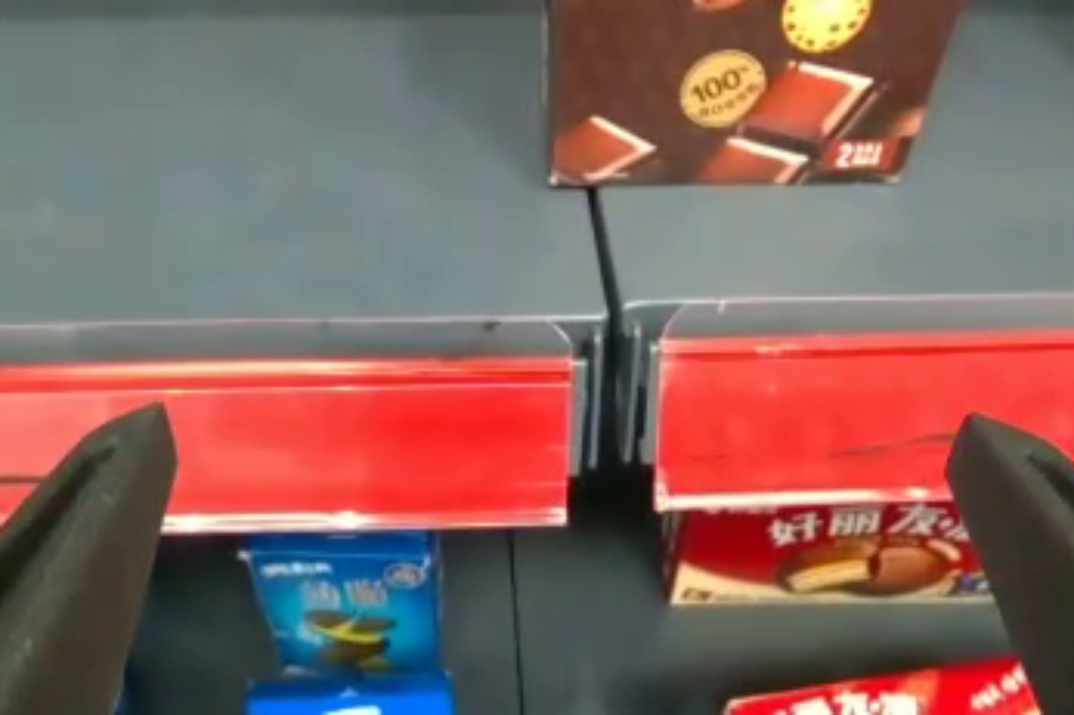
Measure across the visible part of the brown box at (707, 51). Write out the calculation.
True span ≈ 8.9 cm
Opposite edges: (552, 51), (942, 51)
Span in pixels = 942 − 552 = 390 px
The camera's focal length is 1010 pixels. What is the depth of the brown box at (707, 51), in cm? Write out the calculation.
Depth = focal length × true span ÷ span in pixels = 1010 × 8.9 ÷ 390 = 23.0 cm
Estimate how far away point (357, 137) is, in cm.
27.0
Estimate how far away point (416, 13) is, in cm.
31.1
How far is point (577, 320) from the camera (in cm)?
22.7
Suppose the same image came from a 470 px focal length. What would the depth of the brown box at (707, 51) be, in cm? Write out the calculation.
Depth = focal length × true span ÷ span in pixels = 470 × 8.9 ÷ 390 = 10.7 cm
